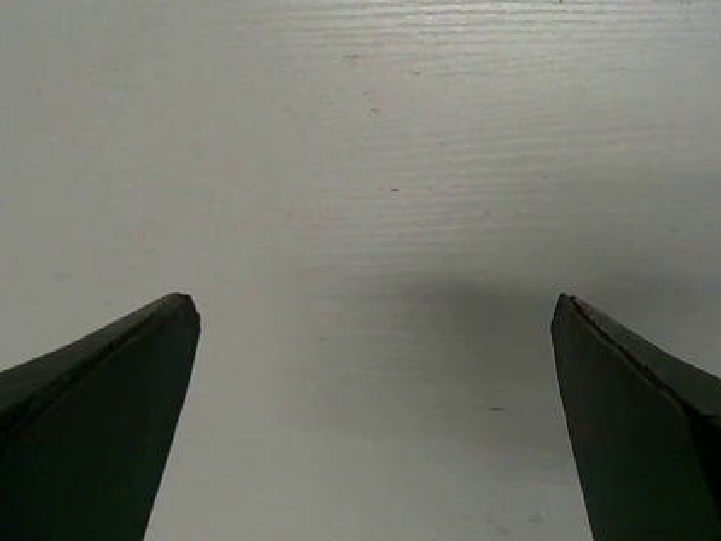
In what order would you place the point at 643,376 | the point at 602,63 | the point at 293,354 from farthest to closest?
the point at 293,354
the point at 602,63
the point at 643,376

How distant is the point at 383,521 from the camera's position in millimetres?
299

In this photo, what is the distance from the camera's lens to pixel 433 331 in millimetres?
267

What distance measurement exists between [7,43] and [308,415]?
20.4 centimetres

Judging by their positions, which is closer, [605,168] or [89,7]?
[605,168]

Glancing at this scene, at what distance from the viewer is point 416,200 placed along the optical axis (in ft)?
0.83

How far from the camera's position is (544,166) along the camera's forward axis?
23.7 cm

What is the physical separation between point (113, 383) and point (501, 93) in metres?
0.17

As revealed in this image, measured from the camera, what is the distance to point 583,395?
12.7cm

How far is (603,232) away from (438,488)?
12.9 cm

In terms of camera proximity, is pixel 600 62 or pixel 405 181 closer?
pixel 600 62

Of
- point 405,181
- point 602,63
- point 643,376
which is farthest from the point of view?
point 405,181

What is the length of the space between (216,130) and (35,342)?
14.4 cm

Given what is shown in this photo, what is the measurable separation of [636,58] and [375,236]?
11.5 centimetres

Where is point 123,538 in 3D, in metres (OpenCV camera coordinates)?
(-0.040, 0.046, 0.118)

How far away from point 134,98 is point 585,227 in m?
0.19

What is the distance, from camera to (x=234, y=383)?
30.1 centimetres

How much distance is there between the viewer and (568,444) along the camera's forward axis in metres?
0.26

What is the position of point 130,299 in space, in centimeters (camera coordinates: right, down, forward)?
(-10.2, 1.3, 30.5)

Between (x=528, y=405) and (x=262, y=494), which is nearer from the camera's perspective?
(x=528, y=405)

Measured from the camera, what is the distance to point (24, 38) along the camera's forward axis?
0.930 ft

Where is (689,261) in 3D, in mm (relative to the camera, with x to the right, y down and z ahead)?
(117, -3, 231)

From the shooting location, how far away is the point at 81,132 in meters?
0.29
